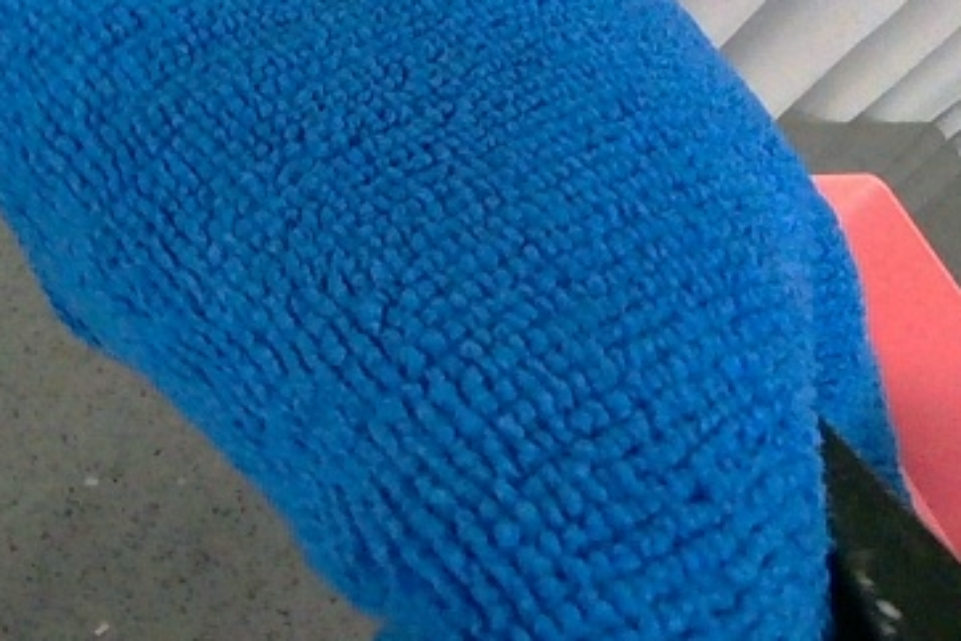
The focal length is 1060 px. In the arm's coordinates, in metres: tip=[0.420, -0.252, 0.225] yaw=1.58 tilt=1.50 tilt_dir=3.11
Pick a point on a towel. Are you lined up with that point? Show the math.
Towel: pixel (340, 123)
Going straight down, the gripper lands at: (664, 434)
Error right in the picture ≈ -0.040 m
Error up in the picture ≈ 0.009 m
Picture right, in the arm's axes = (cos(yaw), sin(yaw)) = (cos(1.58), sin(1.58)) = (-0.009, 1.000)
Picture up, in the arm's axes = (-sin(yaw), cos(yaw)) = (-1.000, -0.009)
Move = error right × picture right + error up × picture up = -0.040 × (-0.009, 1.000) + 0.009 × (-1.000, -0.009) = (-0.009, -0.040) m
Goal = tip + move = (0.420, -0.252) + (-0.009, -0.040) = (0.411, -0.292) m
Distance to move = √((-0.009)² + (-0.040)²) = 0.041 m
Lined up (within 0.02 m)? 0.041 ≥ 0.02, so no
